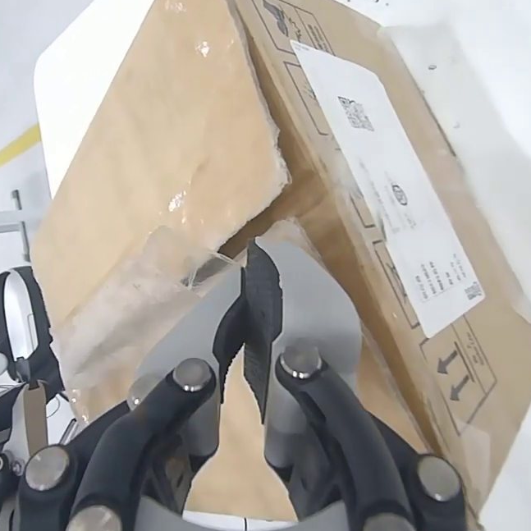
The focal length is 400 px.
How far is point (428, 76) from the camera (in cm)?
24.5
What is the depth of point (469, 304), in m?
0.173
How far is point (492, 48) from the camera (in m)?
0.218
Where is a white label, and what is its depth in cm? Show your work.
Location: (391, 182)
Edge pixels: (334, 56), (456, 318)
Size in the image = sqrt((456 - 334)^2 + (318 - 56)^2) = 289 px
Actual size ≈ 13.0 cm
Depth = focal length * actual size / size in the image = 400 * 13.0 / 289 = 18.0 cm
